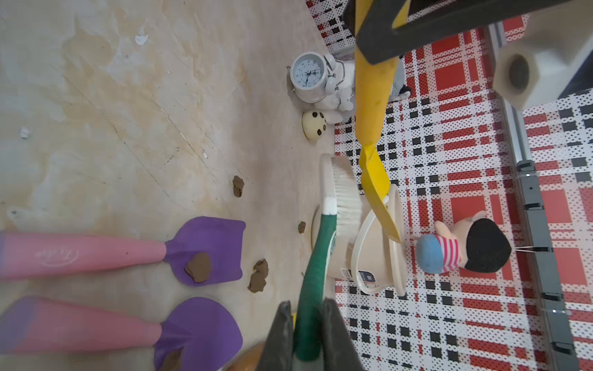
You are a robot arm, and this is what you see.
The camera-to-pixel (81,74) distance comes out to 19.2 cm.
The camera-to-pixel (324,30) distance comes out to 75.3 cm.
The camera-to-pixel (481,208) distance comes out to 54.2 cm.
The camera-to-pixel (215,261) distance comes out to 27.5 cm.
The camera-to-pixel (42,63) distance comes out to 17.3 cm.
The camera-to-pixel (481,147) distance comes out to 56.7 cm.
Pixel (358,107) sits 14.0 cm from the camera.
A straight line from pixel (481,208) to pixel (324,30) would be 66.5 cm long.
